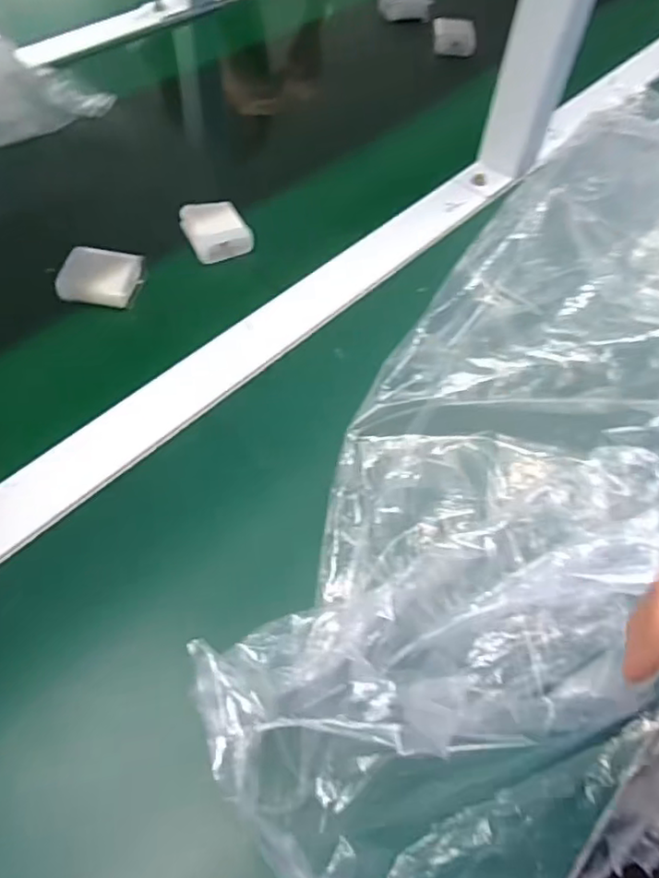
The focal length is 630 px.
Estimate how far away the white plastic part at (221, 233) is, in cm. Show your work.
Edge pixels: (182, 233), (253, 233)
Real span ≈ 5.5 cm
Span in the image = 253 − 182 = 71 px
Depth = focal length × real span / span in the image = 630 × 5.5 / 71 = 48.8 cm
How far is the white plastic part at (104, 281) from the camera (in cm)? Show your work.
Edge pixels: (58, 271), (141, 284)
Real span ≈ 6.0 cm
Span in the image = √((141 − 58)² + (284 − 271)²) = 84 px
Depth = focal length × real span / span in the image = 630 × 6.0 / 84 = 45.0 cm
